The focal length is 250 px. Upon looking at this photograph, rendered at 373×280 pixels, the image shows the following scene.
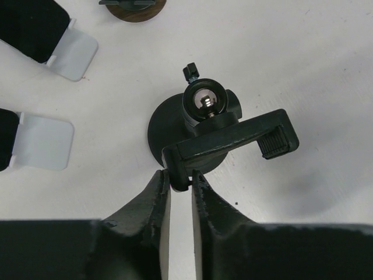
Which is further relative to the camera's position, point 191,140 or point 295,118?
point 295,118

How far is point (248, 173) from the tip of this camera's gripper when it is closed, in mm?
217

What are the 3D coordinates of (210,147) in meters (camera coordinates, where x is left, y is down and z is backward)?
(-0.013, 0.004, -0.140)

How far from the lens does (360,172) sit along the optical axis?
1.156ft

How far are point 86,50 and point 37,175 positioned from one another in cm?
18.0

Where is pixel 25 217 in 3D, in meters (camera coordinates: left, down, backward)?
(0.213, 0.103, -0.330)

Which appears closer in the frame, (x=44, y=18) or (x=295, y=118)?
(x=44, y=18)

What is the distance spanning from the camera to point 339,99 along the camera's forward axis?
35.9 cm

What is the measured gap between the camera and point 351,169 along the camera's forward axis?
35.2 centimetres

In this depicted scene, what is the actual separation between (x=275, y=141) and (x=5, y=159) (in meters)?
0.295

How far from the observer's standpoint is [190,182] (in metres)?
0.135

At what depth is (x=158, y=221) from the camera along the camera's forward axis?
86 mm

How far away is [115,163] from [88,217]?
0.259 ft

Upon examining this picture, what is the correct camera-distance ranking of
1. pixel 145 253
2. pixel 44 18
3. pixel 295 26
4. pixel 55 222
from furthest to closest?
1. pixel 295 26
2. pixel 44 18
3. pixel 145 253
4. pixel 55 222

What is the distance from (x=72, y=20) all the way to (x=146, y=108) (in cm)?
13.8

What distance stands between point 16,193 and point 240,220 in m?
0.356

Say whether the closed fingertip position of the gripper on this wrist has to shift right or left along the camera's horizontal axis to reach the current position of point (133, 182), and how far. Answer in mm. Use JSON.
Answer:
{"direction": "left", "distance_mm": 69}

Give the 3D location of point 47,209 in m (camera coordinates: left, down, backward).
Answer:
(0.185, 0.092, -0.332)

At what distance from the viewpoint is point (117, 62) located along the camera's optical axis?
0.351 metres

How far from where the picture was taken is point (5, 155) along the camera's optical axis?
0.941ft

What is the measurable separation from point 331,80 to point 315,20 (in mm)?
92

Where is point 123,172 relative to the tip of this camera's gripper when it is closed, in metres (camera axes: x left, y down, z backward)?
(0.082, 0.024, -0.191)

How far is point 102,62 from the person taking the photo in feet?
1.149

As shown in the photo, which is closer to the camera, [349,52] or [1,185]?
[1,185]

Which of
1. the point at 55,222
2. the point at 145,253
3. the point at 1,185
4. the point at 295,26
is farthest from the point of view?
the point at 295,26

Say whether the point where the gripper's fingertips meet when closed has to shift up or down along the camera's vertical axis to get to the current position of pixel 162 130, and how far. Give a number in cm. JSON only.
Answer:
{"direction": "up", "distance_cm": 3.2}

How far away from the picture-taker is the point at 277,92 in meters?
0.356
